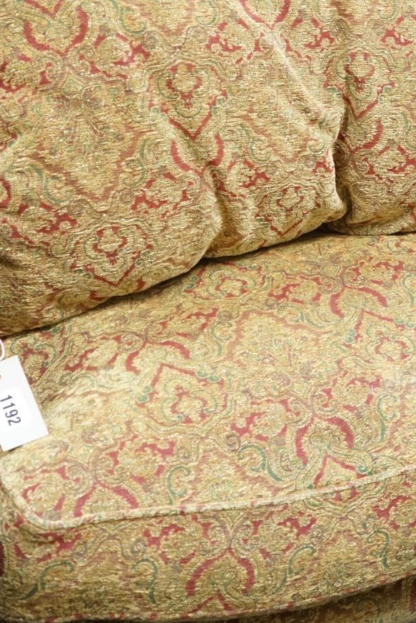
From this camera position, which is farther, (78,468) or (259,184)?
(259,184)

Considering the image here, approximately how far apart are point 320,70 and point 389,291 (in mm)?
225

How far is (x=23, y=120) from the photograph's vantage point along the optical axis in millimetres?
905

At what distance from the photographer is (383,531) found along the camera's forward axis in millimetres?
859

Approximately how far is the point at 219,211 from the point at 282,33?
18 cm

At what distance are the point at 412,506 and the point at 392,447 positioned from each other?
0.05 metres

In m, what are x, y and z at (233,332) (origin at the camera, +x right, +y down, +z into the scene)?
(0.02, 0.02, 0.96)

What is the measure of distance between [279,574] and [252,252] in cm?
35

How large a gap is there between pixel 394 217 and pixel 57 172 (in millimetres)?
373

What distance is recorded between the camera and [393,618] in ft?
3.14

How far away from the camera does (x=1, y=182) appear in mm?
910

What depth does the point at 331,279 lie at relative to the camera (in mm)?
1037

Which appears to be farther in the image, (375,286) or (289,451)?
(375,286)

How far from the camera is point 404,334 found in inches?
38.1

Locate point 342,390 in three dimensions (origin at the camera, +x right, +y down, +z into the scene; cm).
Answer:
(12, 7, 91)

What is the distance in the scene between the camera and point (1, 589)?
0.82 meters

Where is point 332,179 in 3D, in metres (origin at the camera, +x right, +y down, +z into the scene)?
(0.12, -0.13, 1.03)

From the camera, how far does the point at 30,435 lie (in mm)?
860

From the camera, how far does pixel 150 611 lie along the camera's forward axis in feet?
2.73

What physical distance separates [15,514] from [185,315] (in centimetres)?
26
